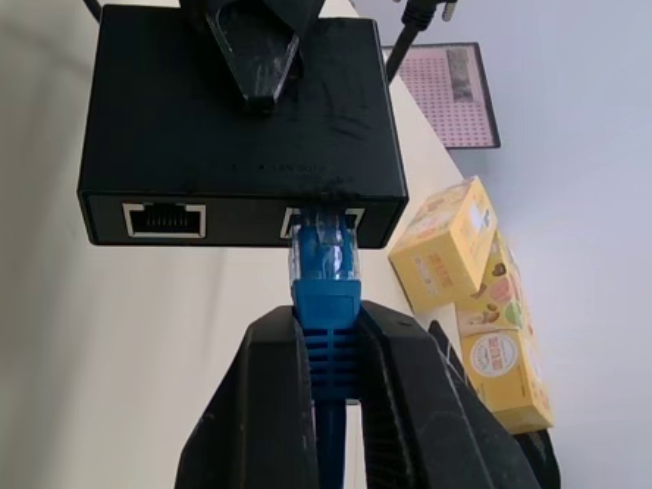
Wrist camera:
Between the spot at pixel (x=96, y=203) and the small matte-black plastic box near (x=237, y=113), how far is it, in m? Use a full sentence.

The small matte-black plastic box near (x=237, y=113) and the spot at pixel (x=96, y=203) are 0.032 metres apart.

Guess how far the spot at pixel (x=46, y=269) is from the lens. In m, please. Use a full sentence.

From the viewpoint of this photo, the spot at pixel (x=46, y=269) is 0.205 metres away.

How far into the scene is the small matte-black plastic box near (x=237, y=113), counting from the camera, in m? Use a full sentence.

Along the camera's viewing axis, the small matte-black plastic box near (x=237, y=113) is 0.113 metres out.

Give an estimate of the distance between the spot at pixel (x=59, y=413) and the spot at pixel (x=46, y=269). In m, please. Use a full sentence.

Between the spot at pixel (x=59, y=413) and the spot at pixel (x=46, y=269), the distance is 0.053 metres.

